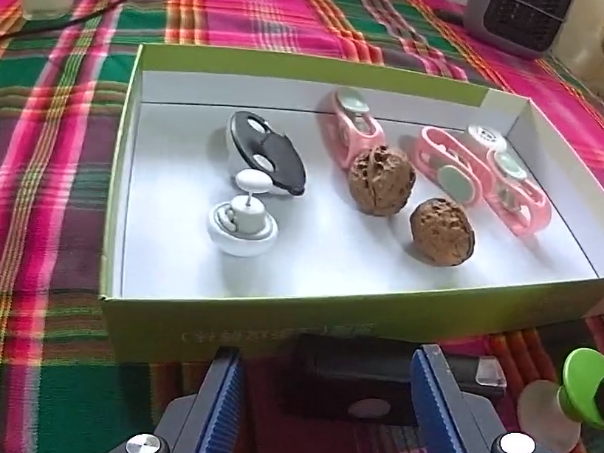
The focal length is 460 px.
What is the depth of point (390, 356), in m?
0.135
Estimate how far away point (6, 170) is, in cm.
16.5
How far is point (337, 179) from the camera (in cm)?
21.4
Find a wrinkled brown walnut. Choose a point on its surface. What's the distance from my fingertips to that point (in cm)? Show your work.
Where the fingertips would meet: at (326, 360), depth ~ 13.1 cm
Wrinkled brown walnut: at (379, 175), depth ~ 18.9 cm
Forward = object depth - fingertip depth = 18.9 - 13.1 = 5.8 cm
Right of the fingertips ~ 2.2 cm
Down from the fingertips ~ -6.3 cm
Straight-line distance = sqrt(forward**2 + right**2 + down**2) = sqrt(5.8**2 + 2.2**2 + (-6.3)**2) = 8.8 cm
